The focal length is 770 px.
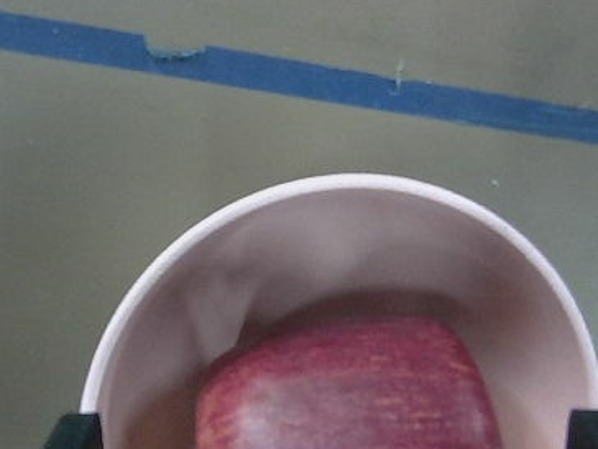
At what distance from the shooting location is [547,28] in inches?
8.96

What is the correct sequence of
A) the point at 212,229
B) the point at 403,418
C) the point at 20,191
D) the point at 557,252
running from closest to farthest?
the point at 403,418 → the point at 212,229 → the point at 20,191 → the point at 557,252

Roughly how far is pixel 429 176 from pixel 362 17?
0.161ft

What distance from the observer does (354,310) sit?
0.212m

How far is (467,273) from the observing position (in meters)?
0.204

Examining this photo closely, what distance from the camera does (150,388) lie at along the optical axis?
19.4 cm

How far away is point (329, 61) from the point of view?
8.60 inches

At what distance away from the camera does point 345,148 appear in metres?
0.221

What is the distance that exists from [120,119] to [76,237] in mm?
35

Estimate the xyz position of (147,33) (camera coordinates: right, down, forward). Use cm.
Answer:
(-4.1, -5.2, 21.0)

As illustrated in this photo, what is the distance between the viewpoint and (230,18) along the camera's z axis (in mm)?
213

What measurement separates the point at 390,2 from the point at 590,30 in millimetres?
61

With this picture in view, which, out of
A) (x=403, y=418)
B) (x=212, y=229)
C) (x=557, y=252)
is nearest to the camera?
(x=403, y=418)

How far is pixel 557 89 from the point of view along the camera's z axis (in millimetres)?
230

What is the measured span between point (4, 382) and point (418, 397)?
0.117 metres

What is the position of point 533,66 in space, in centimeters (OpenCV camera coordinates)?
(6.8, -4.6, 22.8)

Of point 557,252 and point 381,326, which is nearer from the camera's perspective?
point 381,326

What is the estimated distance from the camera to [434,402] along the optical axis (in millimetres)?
170

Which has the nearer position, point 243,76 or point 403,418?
point 403,418

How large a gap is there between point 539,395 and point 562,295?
2.8cm

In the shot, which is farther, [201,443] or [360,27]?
[360,27]

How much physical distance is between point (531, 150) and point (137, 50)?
117mm

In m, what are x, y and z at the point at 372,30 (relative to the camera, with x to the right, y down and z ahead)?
(0.021, -0.055, 0.220)
